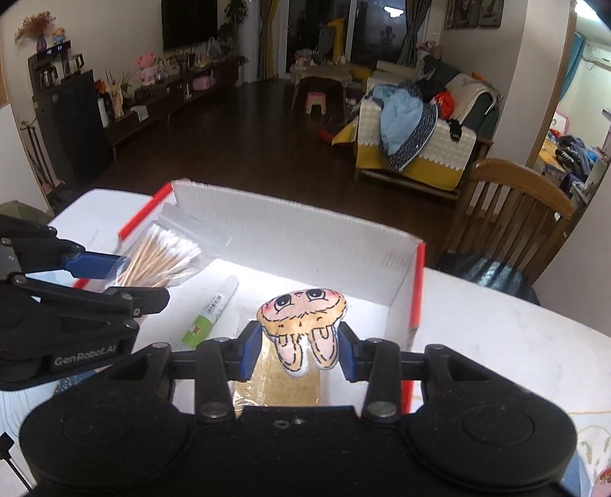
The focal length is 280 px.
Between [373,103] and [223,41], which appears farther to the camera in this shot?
[223,41]

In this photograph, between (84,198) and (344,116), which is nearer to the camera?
(84,198)

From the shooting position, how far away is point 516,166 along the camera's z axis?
62.5 cm

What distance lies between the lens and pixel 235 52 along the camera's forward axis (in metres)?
3.341

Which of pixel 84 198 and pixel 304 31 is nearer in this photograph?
pixel 84 198

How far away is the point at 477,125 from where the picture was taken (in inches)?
52.31

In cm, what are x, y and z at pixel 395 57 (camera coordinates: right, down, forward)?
(144.0, -306.5, 330.3)

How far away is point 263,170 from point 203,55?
2.419 metres

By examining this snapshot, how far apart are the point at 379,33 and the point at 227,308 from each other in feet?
15.109

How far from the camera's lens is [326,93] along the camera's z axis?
9.343 feet

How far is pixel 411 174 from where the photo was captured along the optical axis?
1592 mm

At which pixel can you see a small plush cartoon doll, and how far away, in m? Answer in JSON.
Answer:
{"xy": [304, 325], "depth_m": 0.134}

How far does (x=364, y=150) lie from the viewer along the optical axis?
5.233 feet

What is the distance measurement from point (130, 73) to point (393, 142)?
8.700 ft

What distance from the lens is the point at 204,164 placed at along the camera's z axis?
1.965 meters

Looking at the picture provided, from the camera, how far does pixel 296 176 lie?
1.871 meters

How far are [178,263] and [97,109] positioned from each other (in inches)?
94.53

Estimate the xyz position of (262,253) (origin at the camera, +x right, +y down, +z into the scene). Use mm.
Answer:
(-44, -8, 332)
